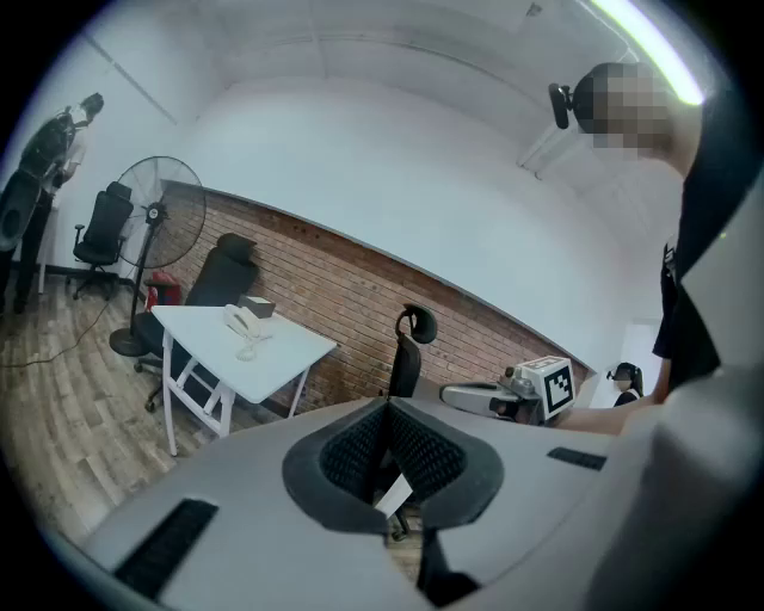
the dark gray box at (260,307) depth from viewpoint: 88.9 cm
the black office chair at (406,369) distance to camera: 61.4 cm
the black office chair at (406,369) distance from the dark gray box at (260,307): 84.2 cm
